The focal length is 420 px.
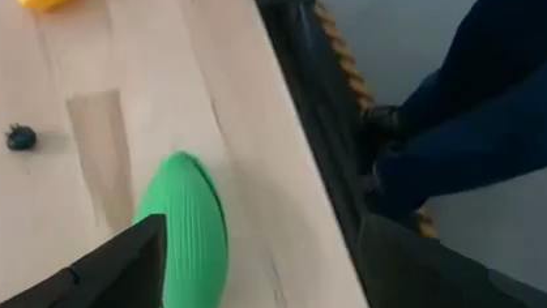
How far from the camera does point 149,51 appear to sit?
0.261 meters

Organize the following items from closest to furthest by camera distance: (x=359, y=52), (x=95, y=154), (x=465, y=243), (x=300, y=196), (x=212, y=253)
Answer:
(x=212, y=253) < (x=95, y=154) < (x=300, y=196) < (x=465, y=243) < (x=359, y=52)

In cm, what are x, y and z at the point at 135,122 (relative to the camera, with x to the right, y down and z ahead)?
(-8.3, -1.9, 24.6)

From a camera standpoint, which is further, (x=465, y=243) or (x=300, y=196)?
(x=465, y=243)

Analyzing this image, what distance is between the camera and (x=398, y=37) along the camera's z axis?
57.24 inches

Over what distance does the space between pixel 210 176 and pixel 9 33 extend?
150mm

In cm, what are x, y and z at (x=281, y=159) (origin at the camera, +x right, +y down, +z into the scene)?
(0.4, 0.4, 26.3)

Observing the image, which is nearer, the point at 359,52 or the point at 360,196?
the point at 360,196

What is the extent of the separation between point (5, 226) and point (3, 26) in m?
0.121

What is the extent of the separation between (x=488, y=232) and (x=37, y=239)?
1324mm

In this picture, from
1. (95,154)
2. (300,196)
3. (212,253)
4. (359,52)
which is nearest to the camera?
(212,253)

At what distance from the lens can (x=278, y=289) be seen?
0.792 feet

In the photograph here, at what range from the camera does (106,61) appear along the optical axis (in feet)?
0.826

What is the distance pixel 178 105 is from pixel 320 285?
0.137 meters

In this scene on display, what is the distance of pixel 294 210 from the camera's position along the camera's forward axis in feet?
0.842

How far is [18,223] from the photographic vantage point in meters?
0.215

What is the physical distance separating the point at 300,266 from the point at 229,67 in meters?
0.132

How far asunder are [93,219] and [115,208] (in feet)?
0.044

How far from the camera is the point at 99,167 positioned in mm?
234

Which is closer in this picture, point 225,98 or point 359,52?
point 225,98

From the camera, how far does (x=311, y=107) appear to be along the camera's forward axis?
278 millimetres

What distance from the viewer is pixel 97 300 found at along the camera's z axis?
0.196ft

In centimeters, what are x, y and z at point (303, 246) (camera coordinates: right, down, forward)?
(1.7, 5.4, 25.2)
